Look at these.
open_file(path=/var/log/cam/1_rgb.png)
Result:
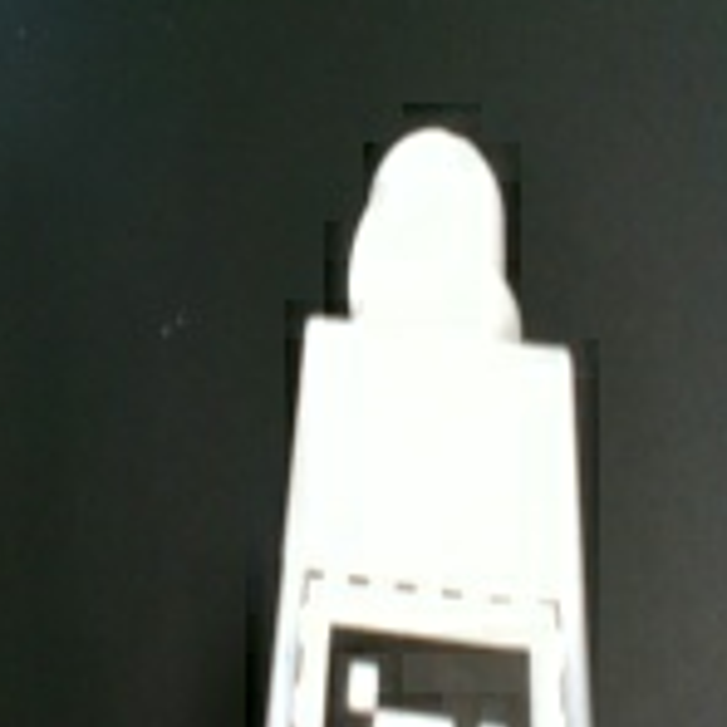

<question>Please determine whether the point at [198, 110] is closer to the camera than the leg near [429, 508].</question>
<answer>no</answer>
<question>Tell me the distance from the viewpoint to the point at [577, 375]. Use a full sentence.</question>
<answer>Measured from the camera, the point at [577, 375] is 125 mm away.</answer>
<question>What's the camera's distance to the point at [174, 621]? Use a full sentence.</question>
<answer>The camera sees the point at [174, 621] at a depth of 109 mm.</answer>
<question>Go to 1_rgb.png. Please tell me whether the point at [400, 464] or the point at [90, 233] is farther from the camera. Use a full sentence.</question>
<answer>Looking at the point at [400, 464] and the point at [90, 233], the one further back is the point at [90, 233].</answer>
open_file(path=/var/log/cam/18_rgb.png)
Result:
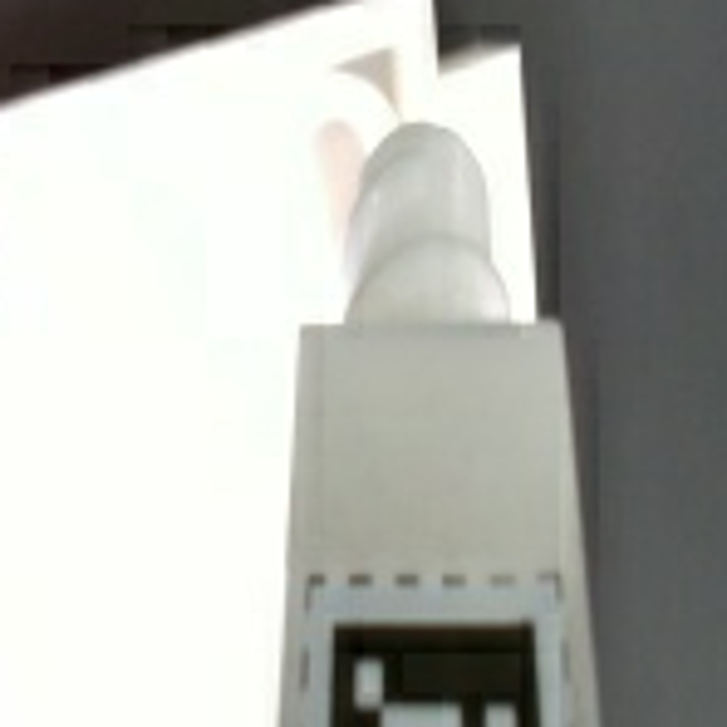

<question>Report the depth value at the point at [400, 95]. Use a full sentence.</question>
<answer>The range from the camera to the point at [400, 95] is 193 mm.</answer>
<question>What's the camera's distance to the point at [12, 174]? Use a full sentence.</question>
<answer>The z-distance from the camera to the point at [12, 174] is 193 mm.</answer>
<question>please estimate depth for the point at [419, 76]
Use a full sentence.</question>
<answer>From where the picture was taken, the point at [419, 76] is about 194 mm away.</answer>
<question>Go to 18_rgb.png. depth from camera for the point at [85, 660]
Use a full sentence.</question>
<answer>The camera sees the point at [85, 660] at a depth of 215 mm.</answer>
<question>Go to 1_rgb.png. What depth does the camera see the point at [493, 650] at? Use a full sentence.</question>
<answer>The camera depth at the point at [493, 650] is 75 mm.</answer>
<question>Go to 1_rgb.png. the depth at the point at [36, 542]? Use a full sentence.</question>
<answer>The point at [36, 542] appears at a camera distance of 114 mm.</answer>
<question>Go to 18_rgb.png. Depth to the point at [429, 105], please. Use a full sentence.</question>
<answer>Looking through the camera, the point at [429, 105] is about 198 mm away.</answer>
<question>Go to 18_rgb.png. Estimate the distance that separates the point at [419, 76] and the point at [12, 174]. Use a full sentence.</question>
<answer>The straight-line distance between the point at [419, 76] and the point at [12, 174] is 101 mm.</answer>
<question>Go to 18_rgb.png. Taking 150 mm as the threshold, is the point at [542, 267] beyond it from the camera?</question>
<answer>yes</answer>
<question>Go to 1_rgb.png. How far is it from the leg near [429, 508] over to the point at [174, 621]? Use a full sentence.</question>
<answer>The direct distance between the leg near [429, 508] and the point at [174, 621] works out to 46 mm.</answer>
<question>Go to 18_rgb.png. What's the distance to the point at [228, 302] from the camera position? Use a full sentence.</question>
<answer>The point at [228, 302] lies at roughly 209 mm from the camera.</answer>
